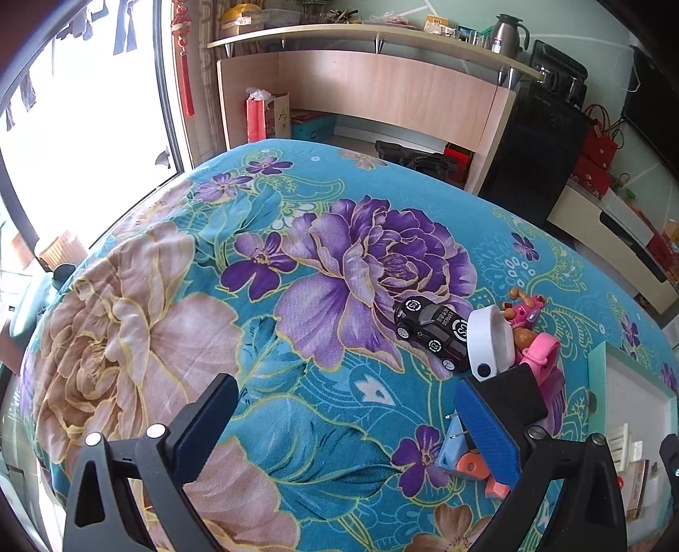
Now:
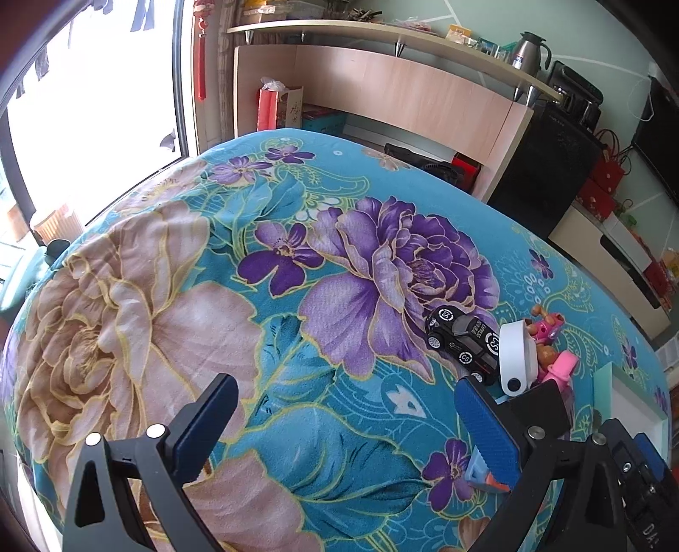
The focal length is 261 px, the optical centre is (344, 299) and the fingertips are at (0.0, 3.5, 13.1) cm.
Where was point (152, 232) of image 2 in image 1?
[146, 252]
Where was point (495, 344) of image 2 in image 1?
[463, 330]
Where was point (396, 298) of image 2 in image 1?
[366, 293]
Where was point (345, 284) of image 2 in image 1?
[317, 284]
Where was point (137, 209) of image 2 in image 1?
[132, 232]
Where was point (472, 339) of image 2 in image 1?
[438, 327]
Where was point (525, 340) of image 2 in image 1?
[496, 325]
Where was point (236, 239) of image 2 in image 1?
[218, 252]
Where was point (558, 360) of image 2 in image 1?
[534, 343]
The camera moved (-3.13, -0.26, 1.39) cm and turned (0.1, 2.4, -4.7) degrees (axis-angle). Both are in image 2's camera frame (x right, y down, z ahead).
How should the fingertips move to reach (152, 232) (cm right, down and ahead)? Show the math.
Same point in image 1: (146, 252)
Lens distortion: too large to triangulate
Estimated depth ≈ 18.4 cm
Right of the camera ≈ -17.4 cm
Down from the camera ≈ -6.1 cm
Offset = (right, down, depth) - fingertips = (-17.4, -6.1, 18.4) - (0.0, 3.5, 13.1) = (-17.4, -9.6, 5.3) cm
Would closing now pinch that exact spot? no
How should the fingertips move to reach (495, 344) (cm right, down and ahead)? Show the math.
Same point in image 1: (463, 330)
Lens distortion: too large to triangulate
Estimated depth ≈ 16.1 cm
Right of the camera ≈ 10.7 cm
Down from the camera ≈ 3.1 cm
Offset = (right, down, depth) - fingertips = (10.7, 3.1, 16.1) - (0.0, 3.5, 13.1) = (10.7, -0.4, 3.0) cm
Would closing now pinch that exact spot? no
